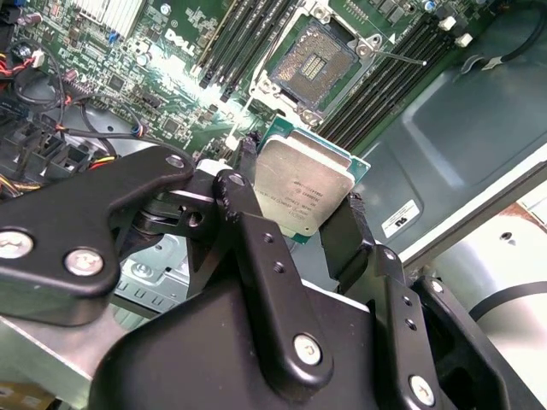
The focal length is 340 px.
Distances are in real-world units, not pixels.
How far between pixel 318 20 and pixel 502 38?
13.7cm

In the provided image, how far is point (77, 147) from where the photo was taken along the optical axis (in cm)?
28.4

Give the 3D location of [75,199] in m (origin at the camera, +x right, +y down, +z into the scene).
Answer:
(-0.043, -0.001, 0.074)

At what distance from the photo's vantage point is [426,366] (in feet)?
0.248

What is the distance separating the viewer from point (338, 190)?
14.8cm

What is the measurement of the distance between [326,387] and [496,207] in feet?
0.543

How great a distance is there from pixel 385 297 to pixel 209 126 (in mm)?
263

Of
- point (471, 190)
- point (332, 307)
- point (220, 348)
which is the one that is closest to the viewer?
point (220, 348)

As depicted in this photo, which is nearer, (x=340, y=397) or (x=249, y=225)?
(x=340, y=397)

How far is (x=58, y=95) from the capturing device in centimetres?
29.8

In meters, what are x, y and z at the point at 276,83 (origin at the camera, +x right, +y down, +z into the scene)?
(0.003, -0.104, 0.291)

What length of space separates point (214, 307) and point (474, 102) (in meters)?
0.251

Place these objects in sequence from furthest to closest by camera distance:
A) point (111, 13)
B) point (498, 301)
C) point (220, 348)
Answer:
point (498, 301), point (111, 13), point (220, 348)

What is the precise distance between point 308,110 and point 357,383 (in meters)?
0.264

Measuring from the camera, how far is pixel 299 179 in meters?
0.144

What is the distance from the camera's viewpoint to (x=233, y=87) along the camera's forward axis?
0.293 meters

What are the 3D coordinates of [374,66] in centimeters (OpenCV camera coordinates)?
(8.6, -11.6, 28.4)

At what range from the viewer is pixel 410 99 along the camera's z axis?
0.301 metres

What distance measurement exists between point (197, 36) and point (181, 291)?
0.768ft

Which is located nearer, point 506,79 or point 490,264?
point 506,79

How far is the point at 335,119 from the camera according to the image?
310 mm

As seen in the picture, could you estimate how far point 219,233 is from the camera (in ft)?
0.337

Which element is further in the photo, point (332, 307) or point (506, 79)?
point (506, 79)
